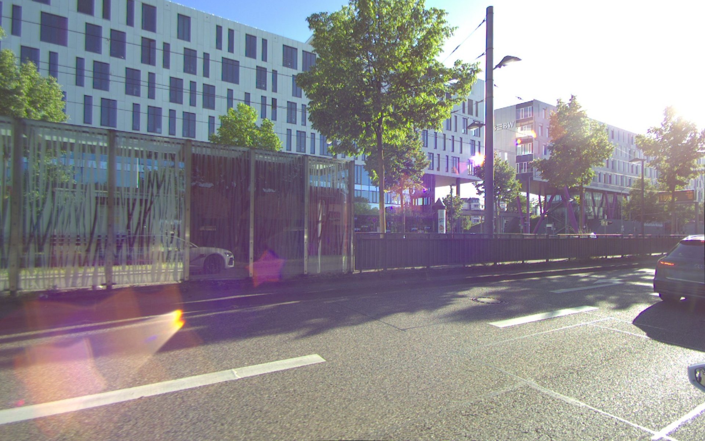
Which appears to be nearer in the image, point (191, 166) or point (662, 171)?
point (191, 166)

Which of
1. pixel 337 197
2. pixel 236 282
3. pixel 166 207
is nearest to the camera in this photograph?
pixel 166 207

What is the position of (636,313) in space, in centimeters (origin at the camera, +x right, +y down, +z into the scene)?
(523, 161, 672)

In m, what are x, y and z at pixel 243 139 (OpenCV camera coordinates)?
(-5.37, -3.86, 17.36)

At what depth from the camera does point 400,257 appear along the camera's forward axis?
9424 mm

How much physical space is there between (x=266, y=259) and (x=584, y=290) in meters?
7.61

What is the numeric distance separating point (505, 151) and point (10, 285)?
276 feet

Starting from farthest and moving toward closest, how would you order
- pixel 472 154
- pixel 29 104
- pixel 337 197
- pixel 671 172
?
1. pixel 472 154
2. pixel 671 172
3. pixel 29 104
4. pixel 337 197

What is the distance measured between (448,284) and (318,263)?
3.38 meters

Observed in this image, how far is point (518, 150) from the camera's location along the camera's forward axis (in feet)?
253

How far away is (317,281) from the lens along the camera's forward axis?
800 cm

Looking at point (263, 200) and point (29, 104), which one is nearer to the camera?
point (263, 200)

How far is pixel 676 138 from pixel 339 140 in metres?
19.8

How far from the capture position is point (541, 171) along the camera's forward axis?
15228 millimetres

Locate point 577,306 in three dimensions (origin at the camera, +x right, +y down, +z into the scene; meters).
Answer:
(4.30, 1.55, 7.01)

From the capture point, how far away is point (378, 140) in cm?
951

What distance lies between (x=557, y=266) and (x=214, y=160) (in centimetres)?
1156

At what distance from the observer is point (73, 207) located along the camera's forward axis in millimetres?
5882

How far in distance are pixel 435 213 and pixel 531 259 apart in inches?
1154

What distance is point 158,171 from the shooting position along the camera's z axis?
6.53 metres

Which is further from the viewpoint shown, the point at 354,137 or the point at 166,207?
the point at 354,137

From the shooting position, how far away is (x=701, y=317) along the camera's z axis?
6.49m

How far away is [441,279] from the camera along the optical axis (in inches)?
365
